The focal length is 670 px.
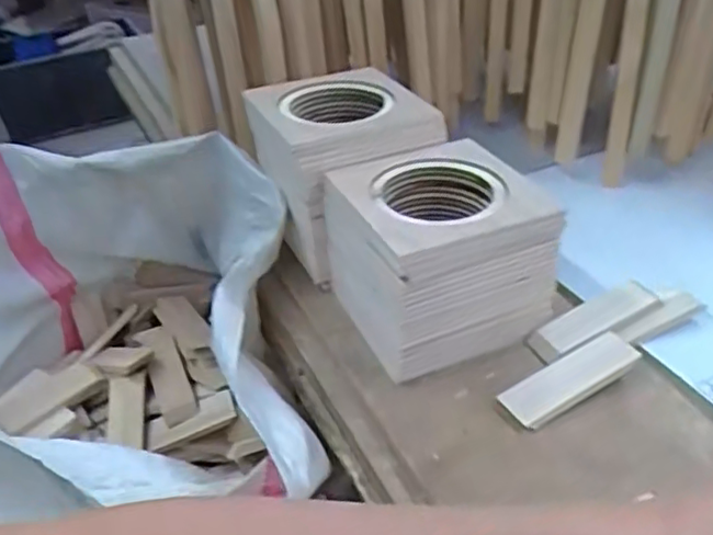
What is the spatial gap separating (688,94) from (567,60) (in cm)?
11.5

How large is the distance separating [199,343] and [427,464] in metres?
0.303

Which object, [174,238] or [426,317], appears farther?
[174,238]

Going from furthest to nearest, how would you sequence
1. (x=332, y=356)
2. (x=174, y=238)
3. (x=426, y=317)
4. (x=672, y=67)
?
(x=174, y=238), (x=672, y=67), (x=332, y=356), (x=426, y=317)

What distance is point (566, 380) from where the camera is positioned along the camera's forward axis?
1.468ft

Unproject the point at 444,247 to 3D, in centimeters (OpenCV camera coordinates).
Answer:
(5.4, -1.2, 40.9)

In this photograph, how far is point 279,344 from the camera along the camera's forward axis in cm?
56.0

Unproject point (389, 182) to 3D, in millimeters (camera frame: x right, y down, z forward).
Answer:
(24, -62, 490)

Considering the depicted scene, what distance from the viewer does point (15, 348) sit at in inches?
25.57

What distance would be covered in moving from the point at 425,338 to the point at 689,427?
0.174 meters

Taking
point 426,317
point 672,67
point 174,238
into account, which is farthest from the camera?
point 174,238

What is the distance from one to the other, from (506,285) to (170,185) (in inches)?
13.97

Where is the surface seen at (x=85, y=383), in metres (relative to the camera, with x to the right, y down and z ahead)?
(-0.252, 0.107, 0.626)

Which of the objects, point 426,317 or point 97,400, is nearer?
point 426,317

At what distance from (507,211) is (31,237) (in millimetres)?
454

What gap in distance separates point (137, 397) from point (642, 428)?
0.433m

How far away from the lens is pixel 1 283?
0.611 metres

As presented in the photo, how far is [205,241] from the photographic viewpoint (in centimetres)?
72.8

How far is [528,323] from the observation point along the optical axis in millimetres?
487

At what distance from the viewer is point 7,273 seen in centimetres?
61.2

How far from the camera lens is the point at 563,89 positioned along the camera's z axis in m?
0.644

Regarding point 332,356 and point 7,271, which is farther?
point 7,271

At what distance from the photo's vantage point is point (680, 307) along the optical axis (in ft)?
1.575
